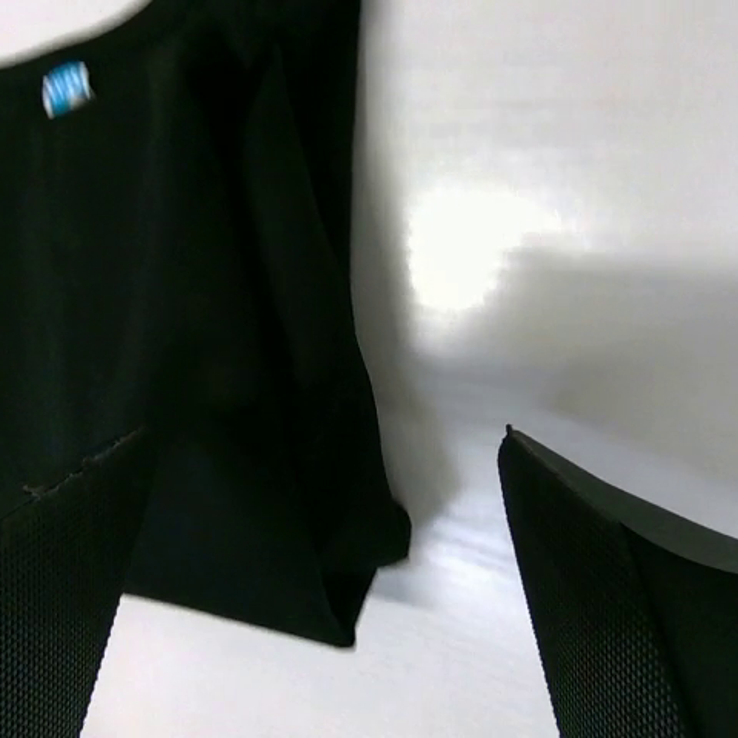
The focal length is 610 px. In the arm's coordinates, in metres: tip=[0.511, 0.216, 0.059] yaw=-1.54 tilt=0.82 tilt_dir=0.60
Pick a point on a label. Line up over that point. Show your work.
Label: at (66, 91)
Going straight down, the gripper lands at: (383, 411)
Offset right in the picture ≈ -0.113 m
Offset up in the picture ≈ 0.098 m
Picture right, in the arm's axes = (cos(yaw), sin(yaw)) = (cos(-1.54), sin(-1.54)) = (0.031, -1.000)
Picture up, in the arm's axes = (-sin(yaw), cos(yaw)) = (1.000, 0.031)
Move = offset right × picture right + offset up × picture up = -0.113 × (0.031, -1.000) + 0.098 × (1.000, 0.031) = (0.094, 0.116) m
New position = tip + move = (0.511, 0.216) + (0.094, 0.116) = (0.605, 0.332) m
Length of the move = √(0.094² + 0.116²) = 0.149 m
Already lined up (within 0.02 m)? 0.149 ≥ 0.02, so no
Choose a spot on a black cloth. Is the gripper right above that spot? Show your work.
Black cloth: at (122, 262)
Going straight down, the gripper lands at: (383, 411)
Offset right in the picture ≈ -0.081 m
Offset up in the picture ≈ 0.042 m
Picture right, in the arm's axes = (cos(yaw), sin(yaw)) = (cos(-1.54), sin(-1.54)) = (0.031, -1.000)
Picture up, in the arm's axes = (-sin(yaw), cos(yaw)) = (1.000, 0.031)
Move = offset right × picture right + offset up × picture up = -0.081 × (0.031, -1.000) + 0.042 × (1.000, 0.031) = (0.039, 0.082) m
New position = tip + move = (0.511, 0.216) + (0.039, 0.082) = (0.550, 0.298) m
Length of the move = √(0.039² + 0.082²) = 0.091 m
Lined up (within 0.02 m)? 0.091 ≥ 0.02, so no
